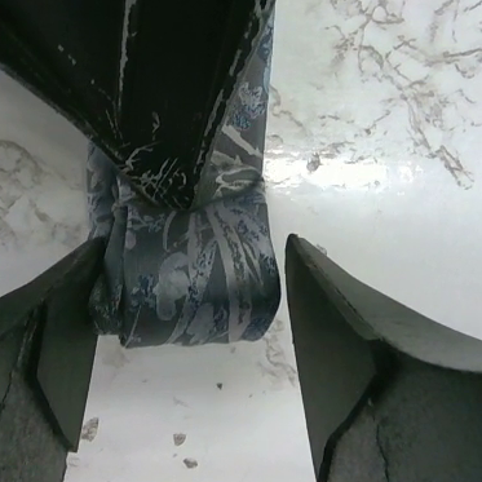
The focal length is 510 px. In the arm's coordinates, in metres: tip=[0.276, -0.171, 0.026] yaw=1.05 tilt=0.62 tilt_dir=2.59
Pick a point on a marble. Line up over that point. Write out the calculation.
Marble: at (434, 154)
Where the gripper would land: (194, 251)
Gap right in the picture ~ 0.080 m
Gap up in the picture ~ 0.023 m
Picture right, in the arm's axes = (cos(yaw), sin(yaw)) = (cos(1.05), sin(1.05)) = (0.498, 0.867)
Picture up, in the arm's axes = (-sin(yaw), cos(yaw)) = (-0.867, 0.498)
Move = gap right * picture right + gap up * picture up = 0.080 * (0.498, 0.867) + 0.023 * (-0.867, 0.498) = (0.020, 0.081) m
Goal = tip + move = (0.276, -0.171) + (0.020, 0.081) = (0.296, -0.090) m
Distance to move = sqrt(0.020**2 + 0.081**2) = 0.083 m
Lined up before moving (within 0.02 m)? 0.083 >= 0.02, so no
